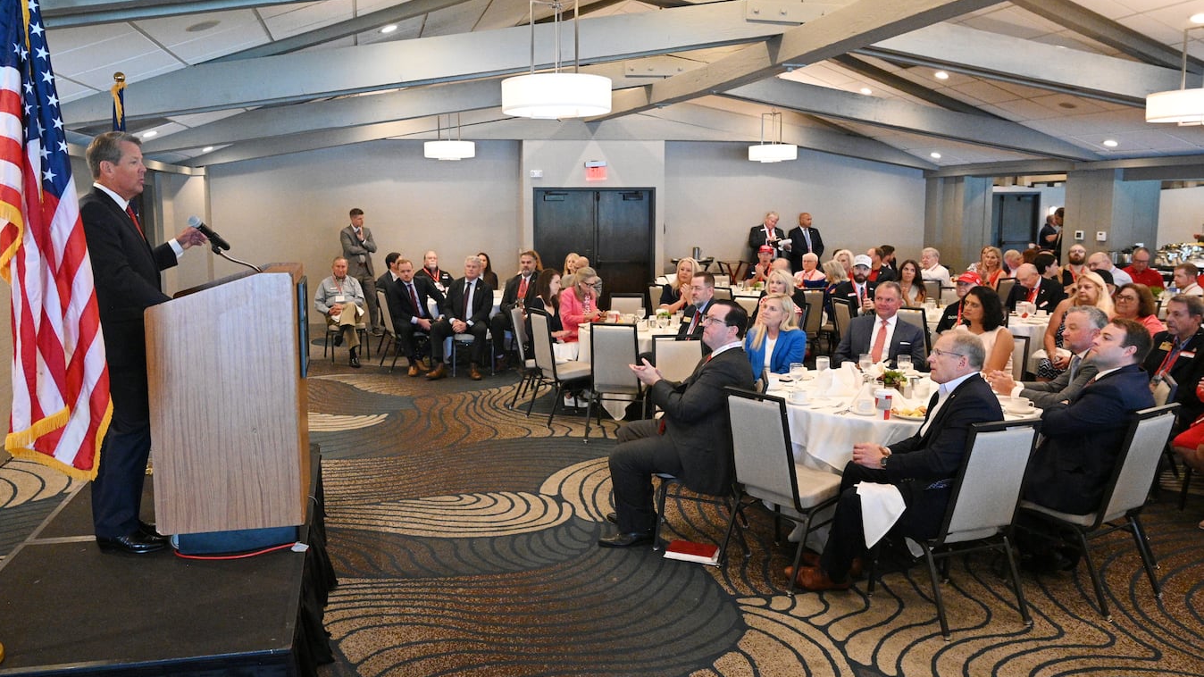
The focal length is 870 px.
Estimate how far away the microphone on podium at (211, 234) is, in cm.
356.2
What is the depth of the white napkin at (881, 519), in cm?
393.4
